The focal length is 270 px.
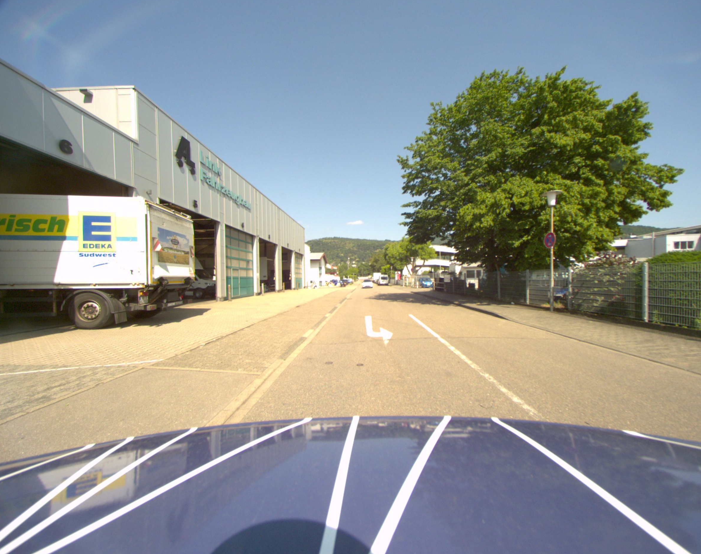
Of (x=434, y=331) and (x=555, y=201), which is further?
(x=555, y=201)

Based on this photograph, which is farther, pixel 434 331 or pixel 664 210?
pixel 664 210

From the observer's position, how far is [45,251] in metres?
7.25

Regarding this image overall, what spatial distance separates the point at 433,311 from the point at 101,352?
38.3 ft

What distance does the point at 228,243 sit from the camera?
698 inches

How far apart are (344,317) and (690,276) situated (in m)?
10.1

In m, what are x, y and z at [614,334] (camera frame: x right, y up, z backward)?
(6.89, -1.50, -6.86)

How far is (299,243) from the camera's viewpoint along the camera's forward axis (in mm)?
35043

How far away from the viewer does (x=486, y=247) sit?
48.8 feet

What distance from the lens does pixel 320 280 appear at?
50.7m

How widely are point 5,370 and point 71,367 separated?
907 mm

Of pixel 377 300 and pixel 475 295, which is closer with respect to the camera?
pixel 475 295

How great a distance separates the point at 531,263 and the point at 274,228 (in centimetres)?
2099

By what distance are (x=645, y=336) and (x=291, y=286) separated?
36565 millimetres

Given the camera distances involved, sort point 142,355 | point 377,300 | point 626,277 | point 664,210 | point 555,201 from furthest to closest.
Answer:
point 377,300
point 664,210
point 555,201
point 626,277
point 142,355

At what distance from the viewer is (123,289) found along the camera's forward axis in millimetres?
7383

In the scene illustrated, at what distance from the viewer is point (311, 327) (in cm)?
919

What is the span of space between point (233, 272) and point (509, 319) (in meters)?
16.1

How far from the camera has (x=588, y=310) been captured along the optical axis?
860 centimetres

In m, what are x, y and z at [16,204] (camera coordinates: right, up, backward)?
(-8.58, 1.85, -7.19)

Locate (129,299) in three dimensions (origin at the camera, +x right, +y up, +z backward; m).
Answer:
(-6.39, -0.67, -7.98)

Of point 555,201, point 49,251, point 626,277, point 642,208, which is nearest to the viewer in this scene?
point 49,251

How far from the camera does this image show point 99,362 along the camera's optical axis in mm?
5290
